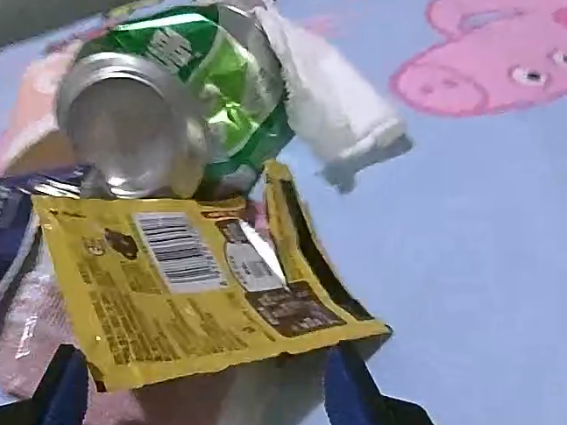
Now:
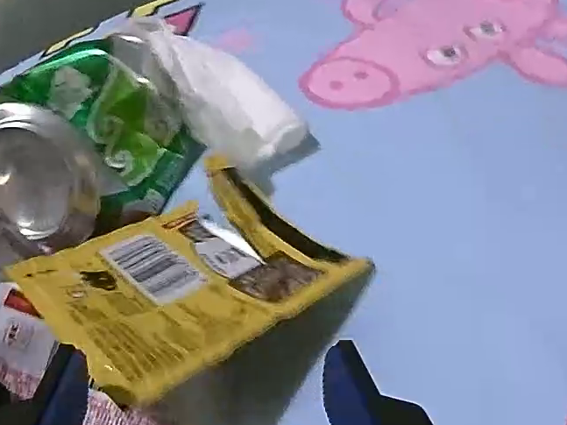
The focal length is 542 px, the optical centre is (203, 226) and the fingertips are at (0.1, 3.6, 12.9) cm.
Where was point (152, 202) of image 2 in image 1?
[245, 178]
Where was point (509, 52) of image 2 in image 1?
out of view
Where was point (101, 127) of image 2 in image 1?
[199, 93]
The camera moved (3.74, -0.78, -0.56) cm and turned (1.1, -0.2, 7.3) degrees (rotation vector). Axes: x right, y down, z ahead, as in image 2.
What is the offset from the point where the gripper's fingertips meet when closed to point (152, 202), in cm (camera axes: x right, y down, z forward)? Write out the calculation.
Same point in image 1: (245, 178)
Lens distortion: small
Corrected for the turn = (245, 178) rotated by (-1.1, 0.2, -7.3) degrees = (241, 183)
Shift in x = 241 - 152 = 89 px
Pixels from centre = 241 - 203 = 38 px
Depth = (focal length · move right - pixels from centre · move ahead) / shift = (542 · 3.74 - 38 · (-0.56)) / 89 = (2027.08 - (-21.28)) / 89 = 2048.36 / 89 = 23.0 cm
Right of the camera = (x - centre x) · depth / focal length = (152 - 203) · 23.0 / 542 = -2.2 cm
Down from the camera = (y - centre y) · depth / focal length = (202 - 226) · 23.0 / 542 = -1.0 cm
Offset = (right, down, depth) - fingertips = (-2.2, -1.0, 23.0) - (0.1, 3.6, 12.9) = (-2.3, -4.6, 10.1) cm
Would the fingertips close on that exact spot? no
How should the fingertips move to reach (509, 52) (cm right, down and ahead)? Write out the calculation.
Same point in image 1: out of view, so can't triangulate
Estimated depth ≈ 22.5 cm
Right of the camera ≈ 15.1 cm
Down from the camera ≈ -8.6 cm
Offset = (right, down, depth) - fingertips = (15.1, -8.6, 22.5) - (0.1, 3.6, 12.9) = (15.0, -12.2, 9.6) cm
Would the fingertips close on that exact spot? no
